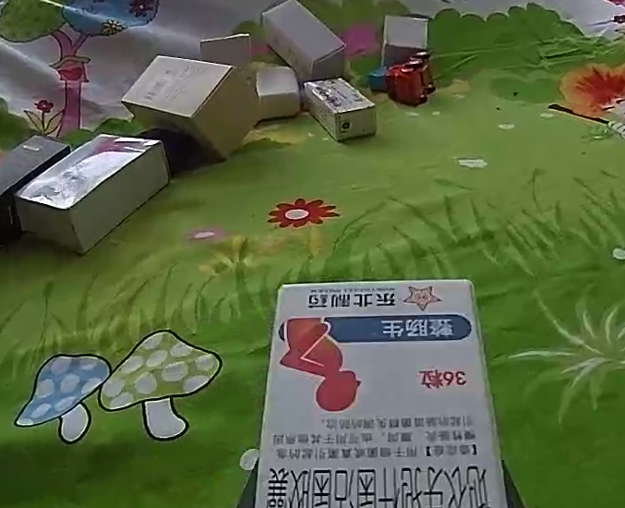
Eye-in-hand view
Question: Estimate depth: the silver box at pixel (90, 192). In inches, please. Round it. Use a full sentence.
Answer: Looking through the camera, the silver box at pixel (90, 192) is about 13 in away.

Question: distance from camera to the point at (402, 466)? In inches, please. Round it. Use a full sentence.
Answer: The point at (402, 466) appears at a camera distance of 3 in.

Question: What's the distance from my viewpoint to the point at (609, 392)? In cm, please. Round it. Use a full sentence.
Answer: Along the camera's viewing axis, the point at (609, 392) is 22 cm out.

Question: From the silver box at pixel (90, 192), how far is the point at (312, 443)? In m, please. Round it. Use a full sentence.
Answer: The actual distance between the silver box at pixel (90, 192) and the point at (312, 443) is close to 0.29 m.

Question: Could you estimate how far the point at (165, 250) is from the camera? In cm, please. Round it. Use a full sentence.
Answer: Seen from the camera, the point at (165, 250) lies at a depth of 33 cm.

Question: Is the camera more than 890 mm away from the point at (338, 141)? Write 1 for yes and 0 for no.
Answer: 0

